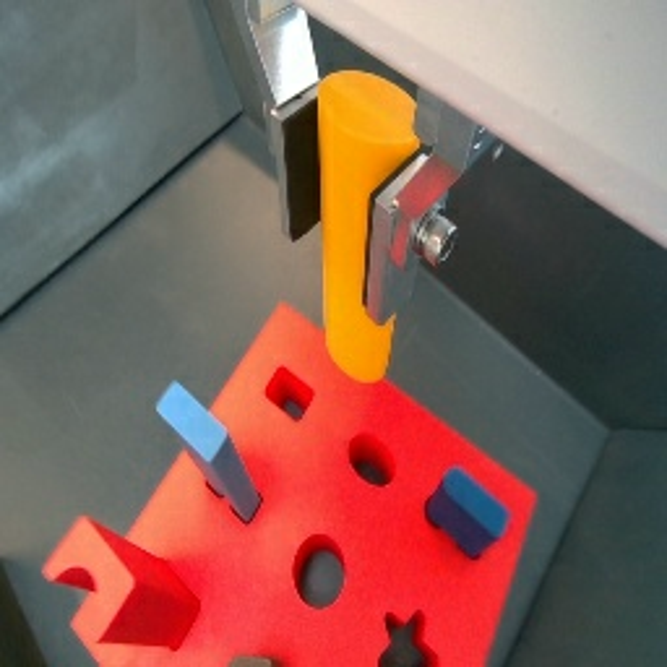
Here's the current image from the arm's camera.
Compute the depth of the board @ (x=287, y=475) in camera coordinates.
29.8 centimeters
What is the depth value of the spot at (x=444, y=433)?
30.7 centimeters
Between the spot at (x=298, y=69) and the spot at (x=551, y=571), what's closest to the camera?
the spot at (x=298, y=69)
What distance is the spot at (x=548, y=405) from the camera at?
36.7 centimeters
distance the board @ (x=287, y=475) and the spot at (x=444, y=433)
12.0 centimeters
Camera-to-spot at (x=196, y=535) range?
28.3 centimeters
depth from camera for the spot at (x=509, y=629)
29.8 centimeters
